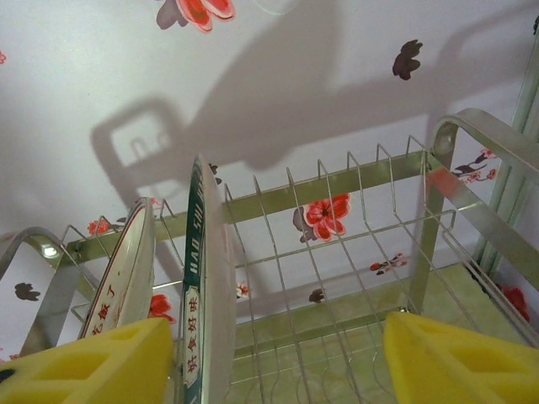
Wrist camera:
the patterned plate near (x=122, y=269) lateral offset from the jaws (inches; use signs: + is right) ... -5.0
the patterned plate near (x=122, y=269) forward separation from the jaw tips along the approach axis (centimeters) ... 15.4
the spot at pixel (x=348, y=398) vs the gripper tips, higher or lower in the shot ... lower
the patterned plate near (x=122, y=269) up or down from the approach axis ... down
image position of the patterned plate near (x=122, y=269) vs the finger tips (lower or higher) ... higher
